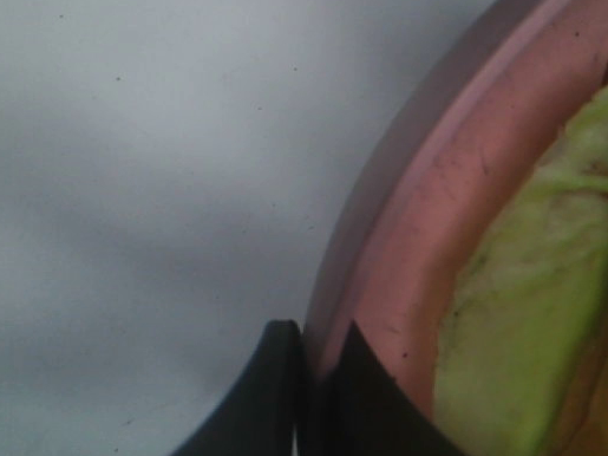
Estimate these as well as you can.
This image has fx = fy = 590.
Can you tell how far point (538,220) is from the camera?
Around 12.2 centimeters.
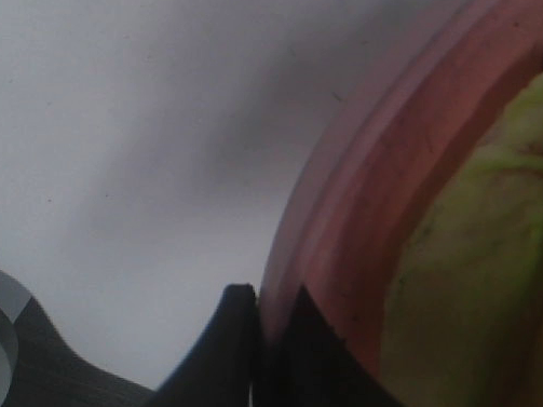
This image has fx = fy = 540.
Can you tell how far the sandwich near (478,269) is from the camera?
Around 13.5 centimeters.
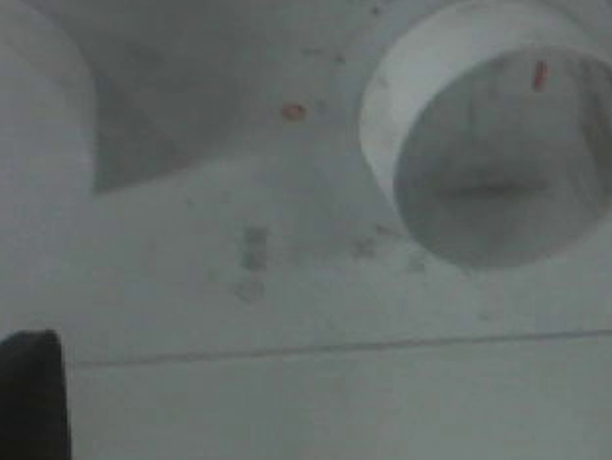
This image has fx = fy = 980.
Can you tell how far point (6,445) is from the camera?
Around 10.5 centimeters.
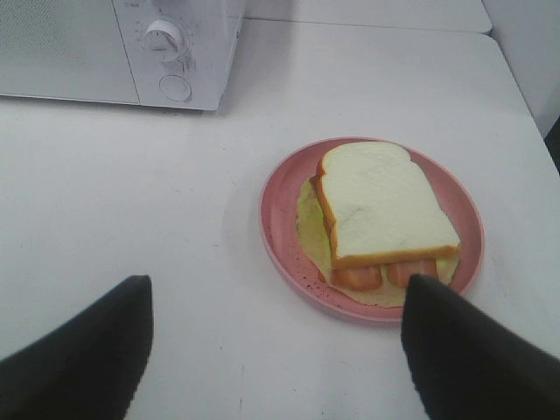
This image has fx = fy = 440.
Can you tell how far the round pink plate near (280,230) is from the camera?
Around 42.2 centimeters.
